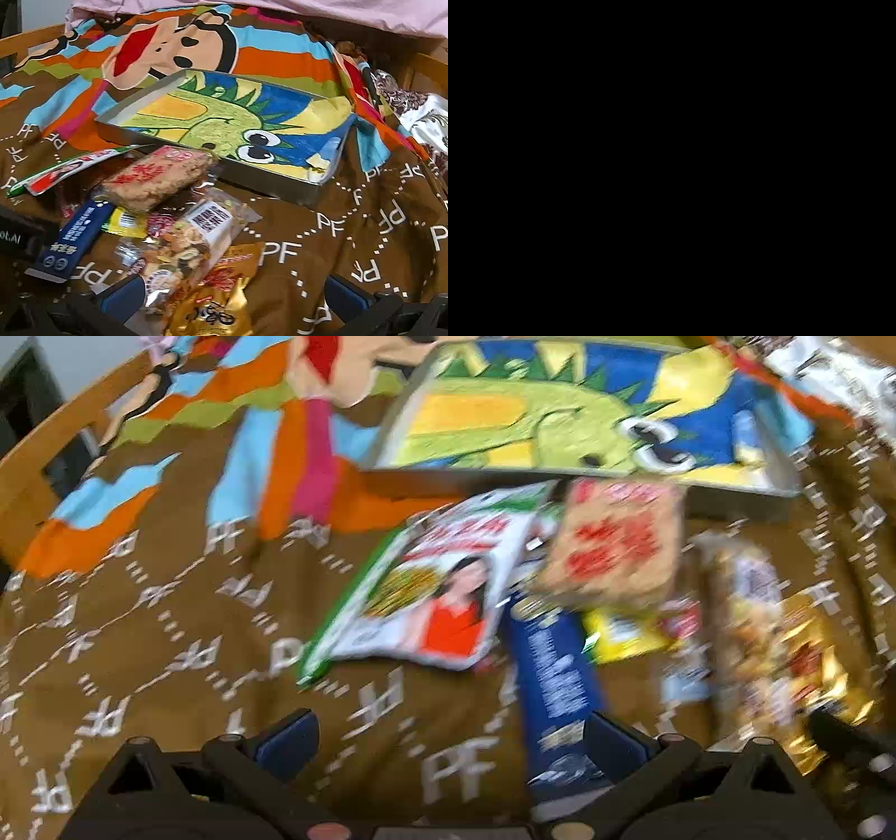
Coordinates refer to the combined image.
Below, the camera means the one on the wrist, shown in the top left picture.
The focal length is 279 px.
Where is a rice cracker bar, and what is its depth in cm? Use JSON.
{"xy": [153, 180], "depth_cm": 23.7}
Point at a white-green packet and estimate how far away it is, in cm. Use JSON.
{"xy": [72, 171], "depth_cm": 23.0}
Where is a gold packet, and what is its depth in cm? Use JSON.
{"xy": [211, 316], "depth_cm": 16.8}
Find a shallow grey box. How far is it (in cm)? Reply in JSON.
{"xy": [224, 125], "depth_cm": 41.0}
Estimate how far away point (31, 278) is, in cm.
17.6
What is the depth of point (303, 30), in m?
0.570
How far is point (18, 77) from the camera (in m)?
0.419
